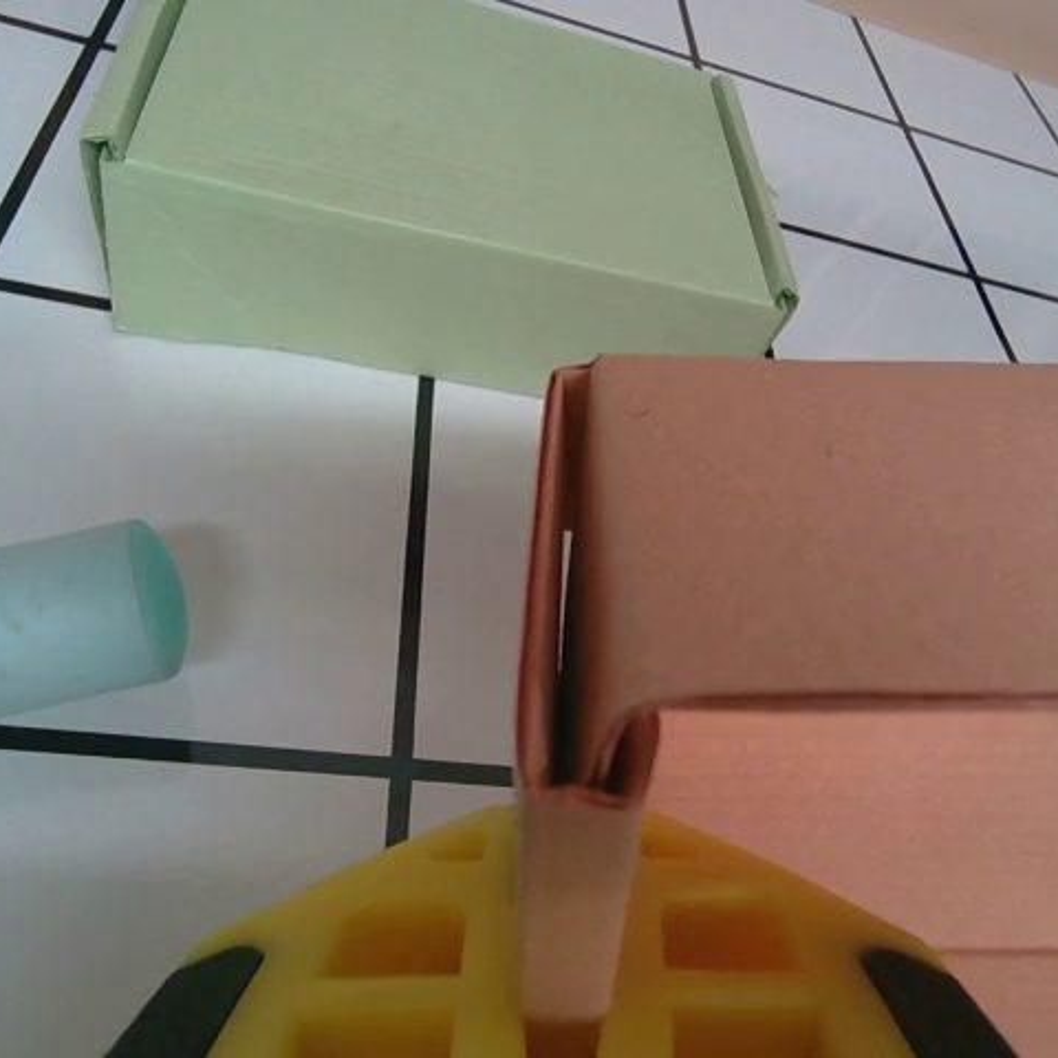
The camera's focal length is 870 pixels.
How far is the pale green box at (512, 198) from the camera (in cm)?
18.9
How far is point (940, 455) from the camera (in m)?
0.064
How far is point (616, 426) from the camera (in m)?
0.064
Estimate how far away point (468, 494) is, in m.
0.194
